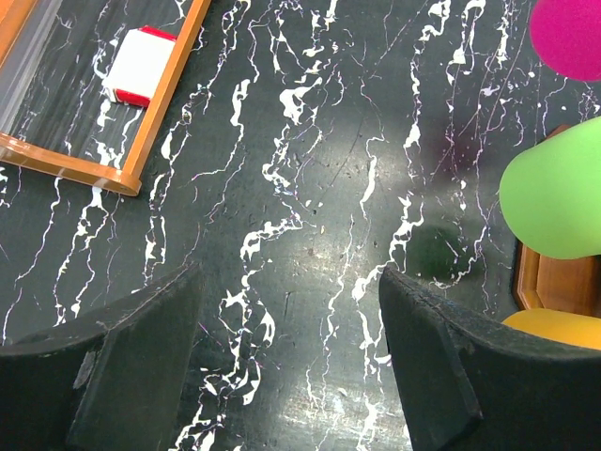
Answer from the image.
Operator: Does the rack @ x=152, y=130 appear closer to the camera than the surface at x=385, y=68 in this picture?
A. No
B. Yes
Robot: B.
